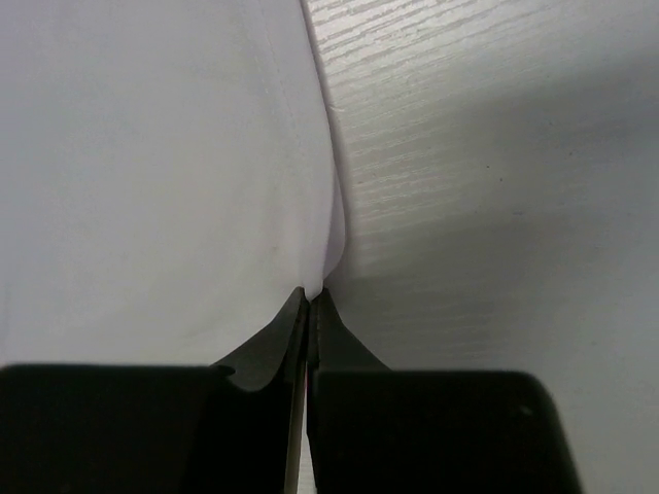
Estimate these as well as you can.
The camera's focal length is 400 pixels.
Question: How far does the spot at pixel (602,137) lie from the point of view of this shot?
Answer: 0.106 m

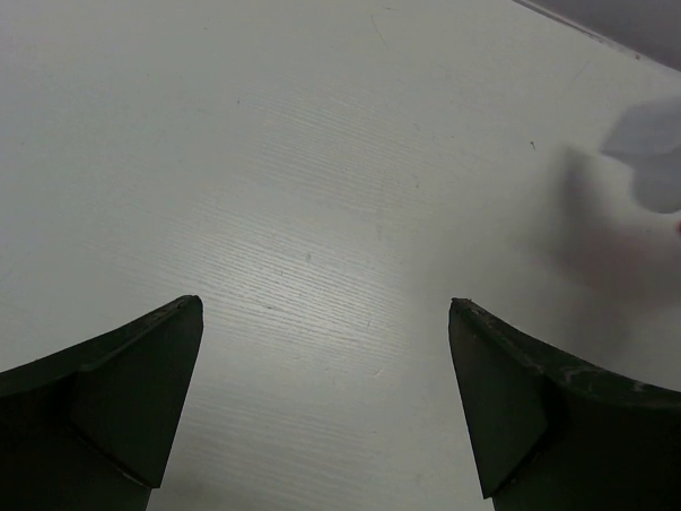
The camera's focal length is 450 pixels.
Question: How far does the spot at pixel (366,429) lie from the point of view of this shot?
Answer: 0.334 m

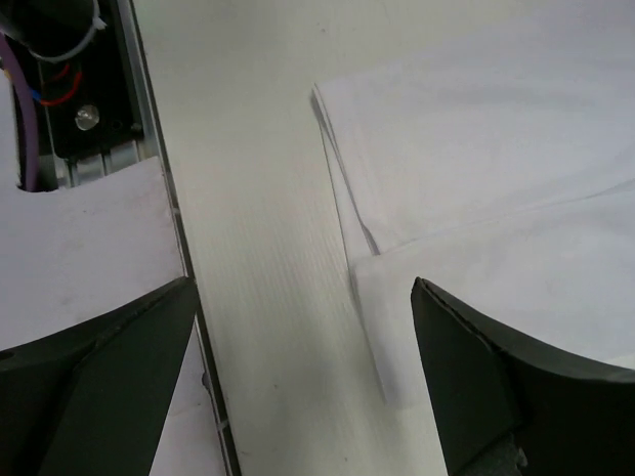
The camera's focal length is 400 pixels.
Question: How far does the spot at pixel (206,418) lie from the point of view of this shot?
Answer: 0.252 m

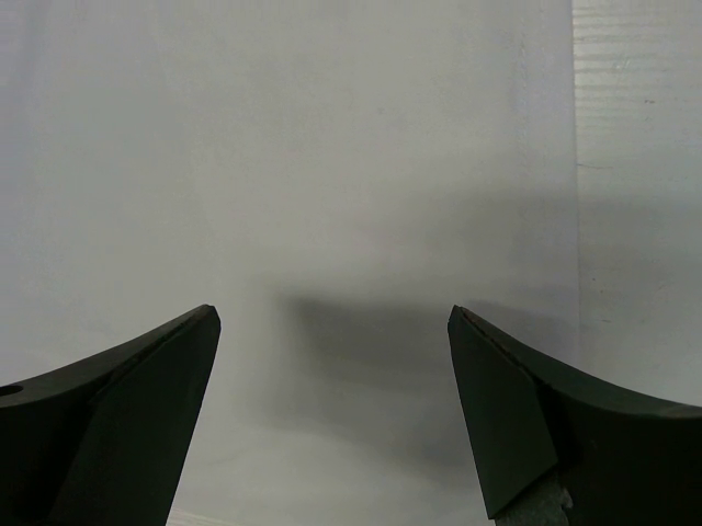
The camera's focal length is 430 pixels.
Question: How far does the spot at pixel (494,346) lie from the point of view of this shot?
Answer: 0.106 m

